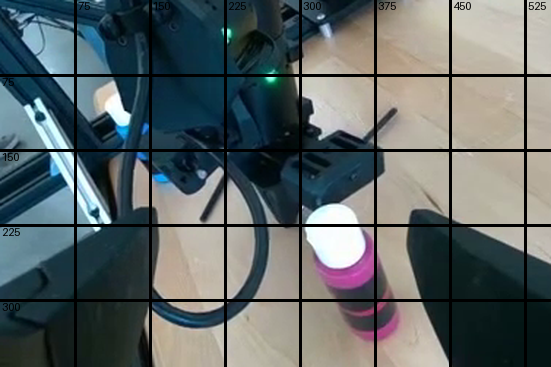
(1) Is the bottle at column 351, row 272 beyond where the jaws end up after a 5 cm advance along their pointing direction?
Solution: Yes
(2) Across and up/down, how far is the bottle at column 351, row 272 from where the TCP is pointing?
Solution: Right 4.5 cm, down 9.1 cm
